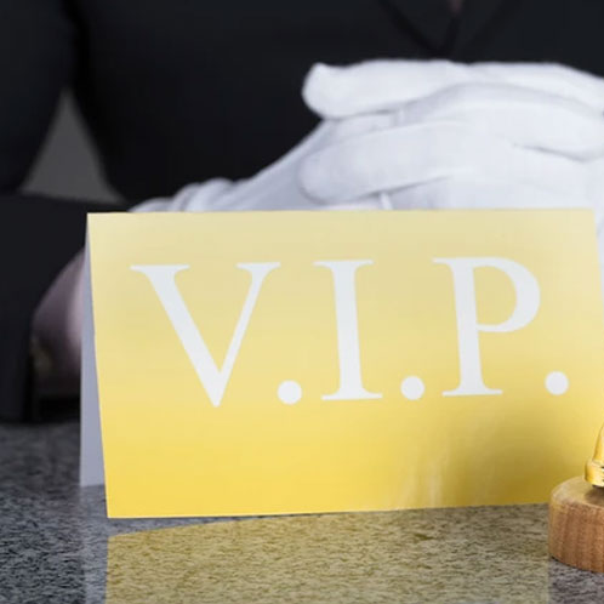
If I'm looking through this camera, how far away is the folded card near (341, 359)? Answer in inches.
Answer: Maybe 23.9 inches.
What depth does the camera see the white glove near (565, 164) at? Answer in inches.
Answer: Its depth is about 28.8 inches.
Check the length of the folded card near (341, 359). Answer in inches.
Answer: It measures roughly 6.8 inches.
